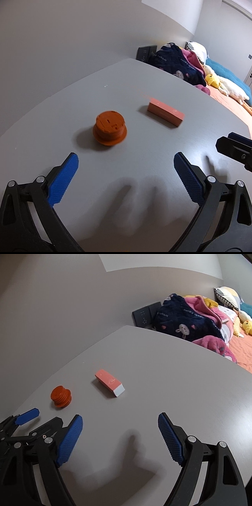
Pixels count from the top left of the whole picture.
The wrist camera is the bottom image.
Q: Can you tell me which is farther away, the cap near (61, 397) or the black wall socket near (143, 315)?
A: The black wall socket
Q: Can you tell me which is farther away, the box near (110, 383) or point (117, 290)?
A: Point (117, 290)
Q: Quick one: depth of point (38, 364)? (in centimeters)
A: ~28.4 centimeters
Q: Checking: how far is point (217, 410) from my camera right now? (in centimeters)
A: ~13.2 centimeters
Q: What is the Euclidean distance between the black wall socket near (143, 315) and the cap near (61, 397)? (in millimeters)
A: ~424 millimeters
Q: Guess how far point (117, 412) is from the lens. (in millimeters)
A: ~182 millimeters
